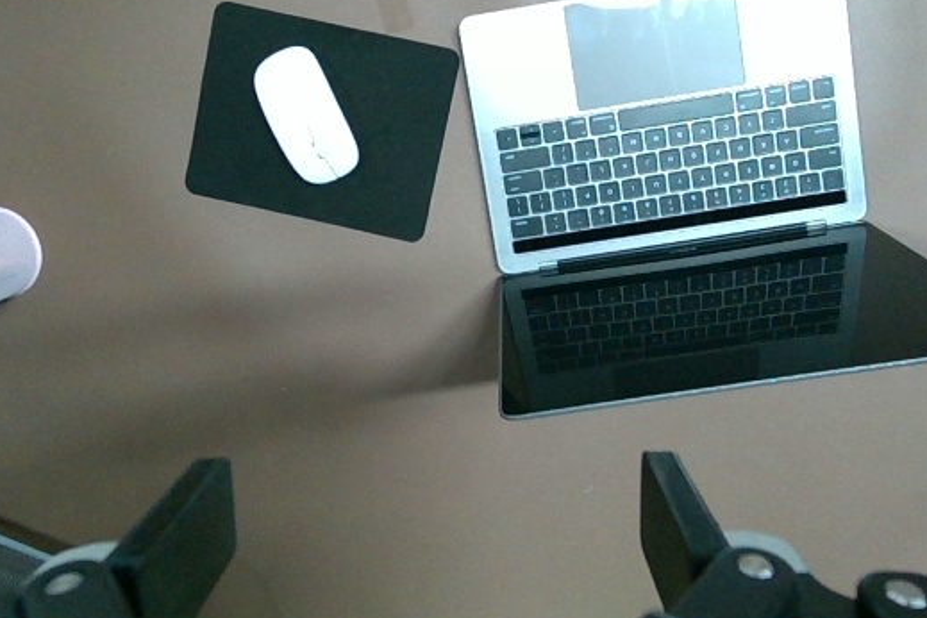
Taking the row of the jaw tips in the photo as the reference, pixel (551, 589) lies below it.
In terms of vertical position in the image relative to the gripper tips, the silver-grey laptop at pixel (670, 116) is further up.
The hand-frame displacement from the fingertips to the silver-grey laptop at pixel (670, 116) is 159 mm right, 102 mm up and 400 mm forward.
